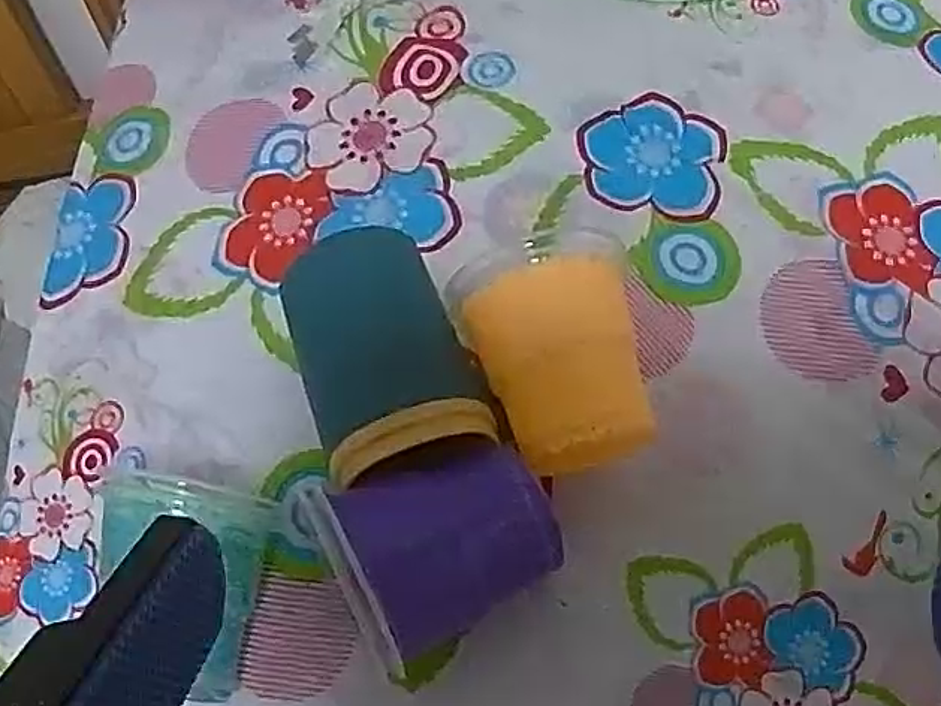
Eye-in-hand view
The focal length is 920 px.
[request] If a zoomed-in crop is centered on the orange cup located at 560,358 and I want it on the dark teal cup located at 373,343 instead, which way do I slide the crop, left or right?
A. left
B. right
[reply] A.
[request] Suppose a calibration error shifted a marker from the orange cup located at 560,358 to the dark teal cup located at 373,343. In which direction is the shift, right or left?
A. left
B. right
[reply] A.
